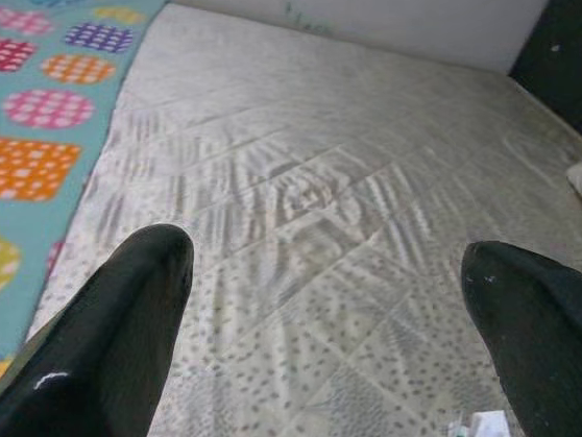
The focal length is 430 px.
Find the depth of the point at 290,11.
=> Roughly 133 centimeters.
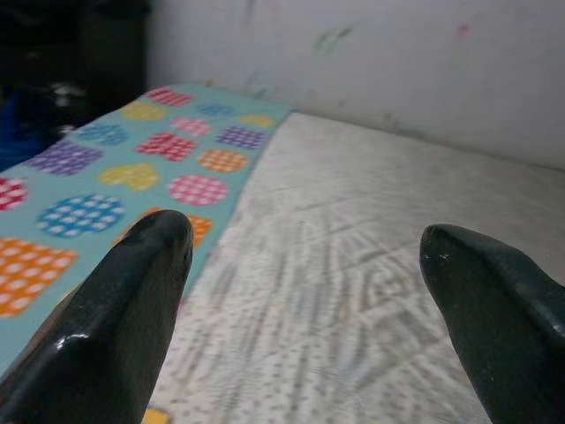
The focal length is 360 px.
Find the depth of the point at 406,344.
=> Roughly 52 centimeters.
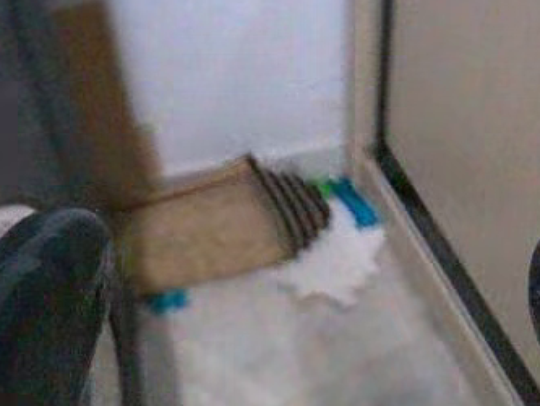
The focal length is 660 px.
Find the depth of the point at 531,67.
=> Roughly 67 centimeters.
